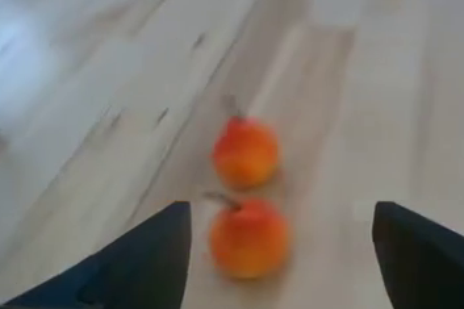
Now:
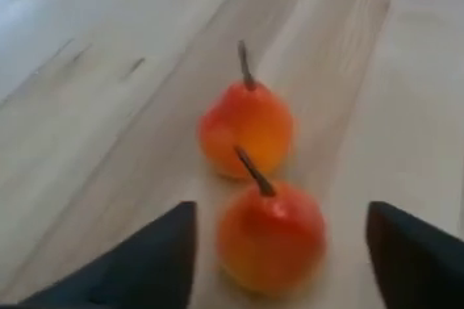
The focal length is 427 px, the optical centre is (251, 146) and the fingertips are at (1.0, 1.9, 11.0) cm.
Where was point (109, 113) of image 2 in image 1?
[146, 156]
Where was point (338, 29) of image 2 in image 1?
[313, 63]
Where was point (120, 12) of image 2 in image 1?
[143, 78]
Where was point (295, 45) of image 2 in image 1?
[280, 81]
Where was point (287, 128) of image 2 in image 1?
[273, 147]
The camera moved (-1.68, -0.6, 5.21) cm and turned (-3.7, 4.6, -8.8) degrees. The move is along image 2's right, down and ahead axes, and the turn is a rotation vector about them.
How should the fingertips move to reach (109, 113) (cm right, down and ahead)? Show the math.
Match in image 1: (146, 156)
Lens distortion: small
Corrected for the turn = (146, 156) rotated by (3.7, -4.6, 8.8) degrees = (111, 109)
Shift in y = 109 - 113 = -4 px, too small to triangulate
Depth: about 16.8 cm
Right of the camera = (x - centre x) * depth / focal length = (109 - 251) * 16.8 / 427 = -5.6 cm
Down from the camera = (y - centre y) * depth / focal length = (113 - 146) * 16.8 / 427 = -1.3 cm
Offset = (right, down, depth) - fingertips = (-5.6, -1.3, 16.8) - (1.0, 1.9, 11.0) = (-6.6, -3.2, 5.8) cm
Would the fingertips close on that exact spot? no
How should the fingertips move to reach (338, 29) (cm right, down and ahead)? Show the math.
Match in image 1: (313, 63)
Lens distortion: small
Corrected for the turn = (313, 63) rotated by (3.7, -4.6, 8.8) degrees = (293, 43)
Shift in x = 293 - 338 = -45 px
Pixels from centre = 293 - 251 = 42 px
Depth = (focal length * move right - pixels from centre * move ahead) / shift = (427 * (-1.68) - 42 * 5.21) / (-45) = (-717.36 - 218.82) / (-45) = -936.18 / (-45) = 20.8 cm
Right of the camera = (x - centre x) * depth / focal length = (338 - 251) * 20.8 / 427 = 4.2 cm
Down from the camera = (y - centre y) * depth / focal length = (29 - 146) * 20.8 / 427 = -5.7 cm
Offset = (right, down, depth) - fingertips = (4.2, -5.7, 20.8) - (1.0, 1.9, 11.0) = (3.2, -7.6, 9.8) cm
Would the fingertips close on that exact spot? no
